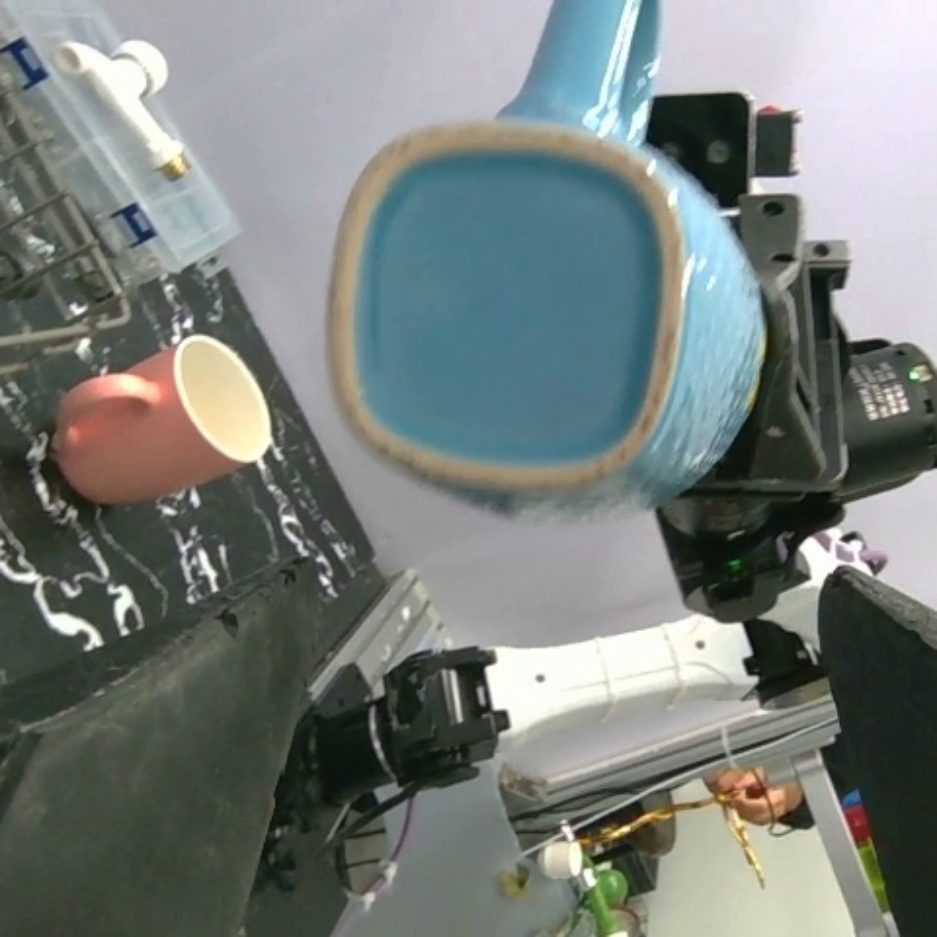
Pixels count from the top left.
From the camera's view, which side of the gripper, right or left, is opposite the side the pink mug at 164,424 is on?
right
Seen from behind a backlit sign showing this photo, does the blue mug at 549,326 appear to the right or left of the pink mug at 164,424?
left
Does the pink mug at 164,424 fail to be nearer the camera than the blue mug at 549,326?
yes
If the camera focused exactly on the blue mug at 549,326, would the pink mug at 164,424 be blurred because it lies in front of the focus or behind the focus?
behind the focus
